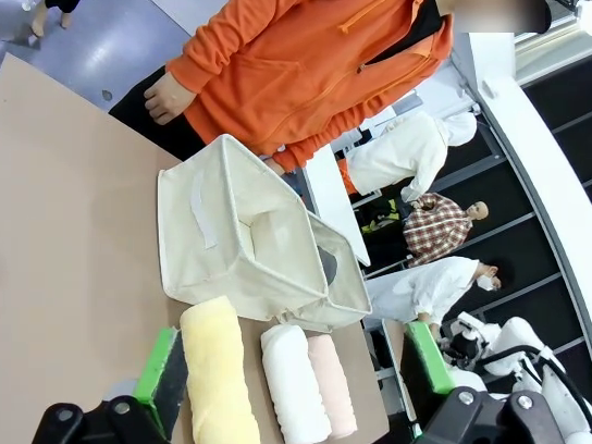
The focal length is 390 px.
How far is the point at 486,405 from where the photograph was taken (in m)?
0.098

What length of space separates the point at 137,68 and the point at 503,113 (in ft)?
12.415

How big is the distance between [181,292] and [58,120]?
290 mm

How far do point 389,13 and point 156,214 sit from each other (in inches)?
20.50

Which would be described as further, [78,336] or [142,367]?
[142,367]

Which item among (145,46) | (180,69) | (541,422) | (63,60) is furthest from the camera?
(145,46)

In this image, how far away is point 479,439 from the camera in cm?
9.4

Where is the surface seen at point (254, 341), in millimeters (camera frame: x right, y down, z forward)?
(-72, 208, 664)

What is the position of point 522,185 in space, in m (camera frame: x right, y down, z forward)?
(2.538, -0.412, 3.902)

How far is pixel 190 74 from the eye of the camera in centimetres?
60.9

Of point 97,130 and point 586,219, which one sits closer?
point 97,130

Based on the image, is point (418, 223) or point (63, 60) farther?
point (418, 223)

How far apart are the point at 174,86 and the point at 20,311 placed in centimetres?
45.0

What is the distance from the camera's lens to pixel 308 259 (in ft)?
2.452

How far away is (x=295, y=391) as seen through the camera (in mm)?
603

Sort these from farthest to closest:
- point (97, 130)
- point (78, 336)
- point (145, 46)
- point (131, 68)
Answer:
point (145, 46)
point (131, 68)
point (97, 130)
point (78, 336)

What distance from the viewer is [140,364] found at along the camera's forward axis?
422mm

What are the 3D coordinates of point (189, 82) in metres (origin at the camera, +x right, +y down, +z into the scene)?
(-0.176, -0.234, 0.614)

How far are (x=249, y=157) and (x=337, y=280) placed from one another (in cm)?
50.4

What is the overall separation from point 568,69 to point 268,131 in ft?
15.063

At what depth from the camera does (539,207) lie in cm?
369.0

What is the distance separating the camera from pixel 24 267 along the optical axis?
1.087ft

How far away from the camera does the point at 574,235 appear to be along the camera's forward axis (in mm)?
3366
